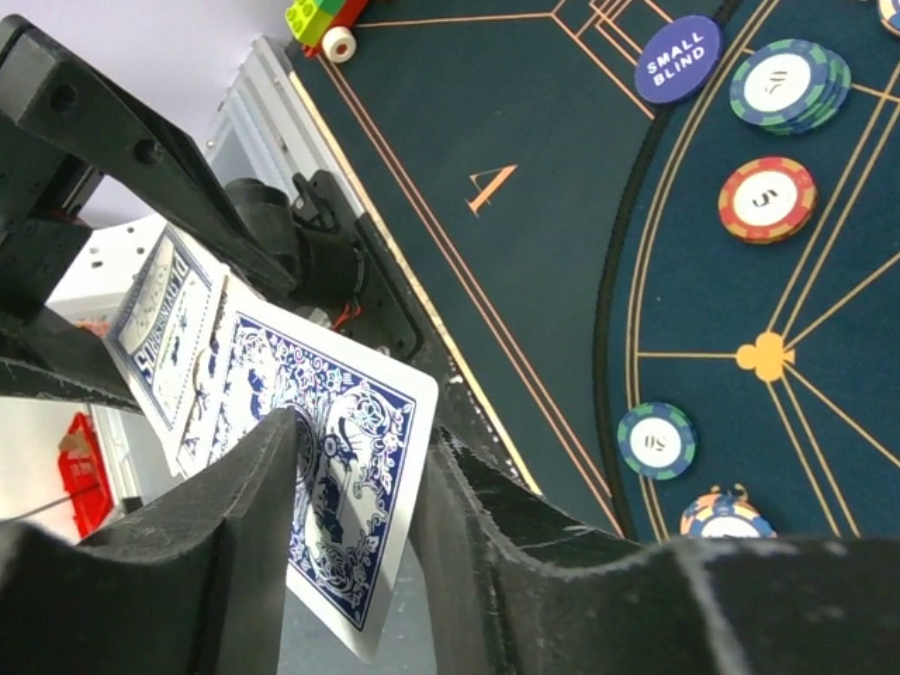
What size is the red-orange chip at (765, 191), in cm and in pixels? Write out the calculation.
Actual span: about 4.2 cm
Edge pixels: (757, 159), (778, 241)
Span in pixels = sqrt((778 - 757)^2 + (241 - 159)^2) = 85 px
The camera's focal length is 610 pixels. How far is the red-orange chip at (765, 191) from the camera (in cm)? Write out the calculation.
Distance = focal length * actual span / span in pixels = 610 * 4.2 / 85 = 30.1 cm
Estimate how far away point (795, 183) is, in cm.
28.6
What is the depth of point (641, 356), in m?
0.348
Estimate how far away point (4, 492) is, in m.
2.362
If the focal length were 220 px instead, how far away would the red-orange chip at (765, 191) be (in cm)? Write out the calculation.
Distance = focal length * actual span / span in pixels = 220 * 4.2 / 85 = 10.9 cm
